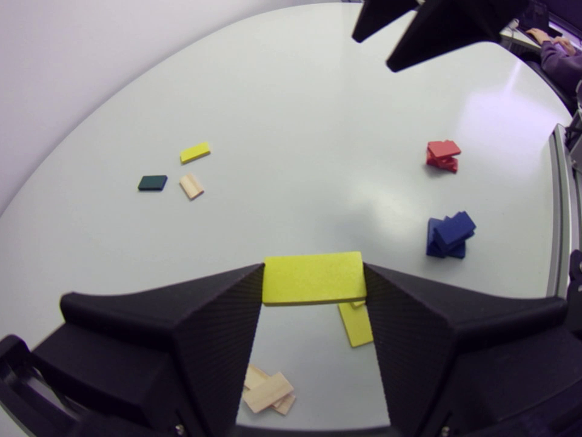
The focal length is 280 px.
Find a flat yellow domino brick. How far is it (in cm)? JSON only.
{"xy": [313, 278], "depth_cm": 13.1}
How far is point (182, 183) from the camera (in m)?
0.315
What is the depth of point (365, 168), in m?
0.323
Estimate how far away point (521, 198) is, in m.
0.286
